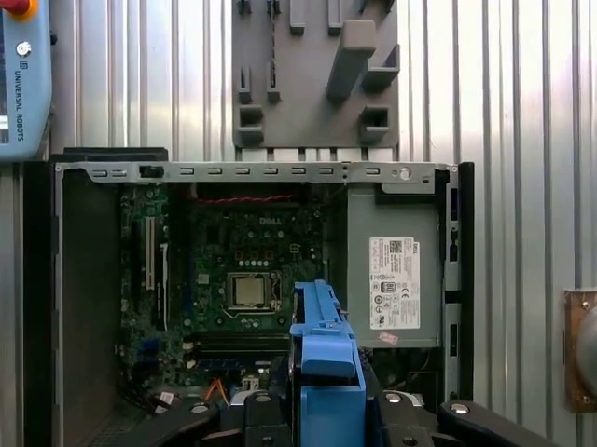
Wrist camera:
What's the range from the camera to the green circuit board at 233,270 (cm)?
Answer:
Approximately 44.4 centimeters.
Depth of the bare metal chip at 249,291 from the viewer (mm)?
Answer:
Roughly 442 millimeters from the viewpoint.
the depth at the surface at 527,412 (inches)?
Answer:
Close to 18.6 inches.
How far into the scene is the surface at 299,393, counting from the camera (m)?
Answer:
It's 0.124 meters away.
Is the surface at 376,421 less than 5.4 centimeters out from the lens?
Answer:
no
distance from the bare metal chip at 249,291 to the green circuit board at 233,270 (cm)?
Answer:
Roughly 3.2 centimeters in a straight line.
